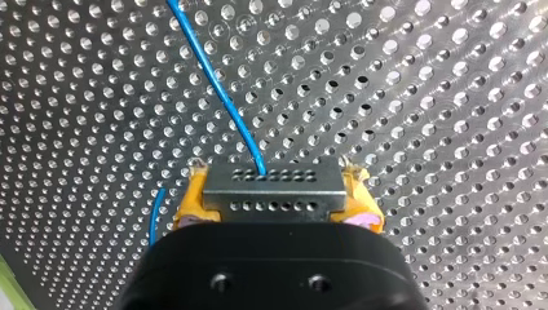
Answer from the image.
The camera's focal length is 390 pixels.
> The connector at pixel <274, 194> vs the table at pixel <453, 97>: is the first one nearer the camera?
yes
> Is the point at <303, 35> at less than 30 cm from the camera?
yes
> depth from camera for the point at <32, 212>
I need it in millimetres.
Somewhere near 423 mm.
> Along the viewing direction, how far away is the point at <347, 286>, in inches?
2.9 in or so.
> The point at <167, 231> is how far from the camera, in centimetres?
It's roughly 38.6 cm from the lens.
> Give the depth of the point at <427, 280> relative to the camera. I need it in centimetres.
33.6 cm.
